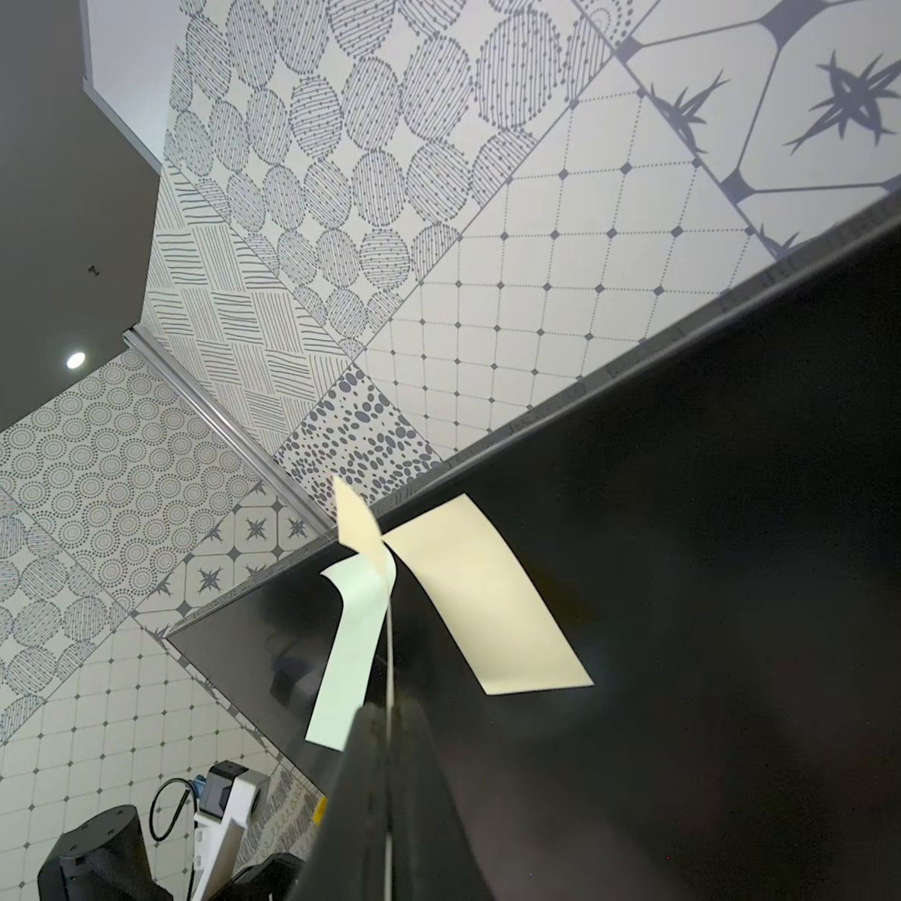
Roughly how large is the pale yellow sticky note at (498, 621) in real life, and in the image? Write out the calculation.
True span ≈ 7.7 cm
Opposite edges: (425, 513), (544, 689)
Apparent span = sqrt((544 - 425)^2 + (689 - 513)^2) = 212 px
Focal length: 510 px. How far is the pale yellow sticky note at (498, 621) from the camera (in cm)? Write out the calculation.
Depth = focal length * true span / apparent span = 510 * 7.7 / 212 = 18.5 cm
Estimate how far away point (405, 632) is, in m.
0.245
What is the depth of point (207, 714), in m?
0.840
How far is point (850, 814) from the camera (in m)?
0.167
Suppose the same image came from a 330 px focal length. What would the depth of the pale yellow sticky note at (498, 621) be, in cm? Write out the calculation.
Depth = focal length * true span / apparent span = 330 * 7.7 / 212 = 12.0 cm
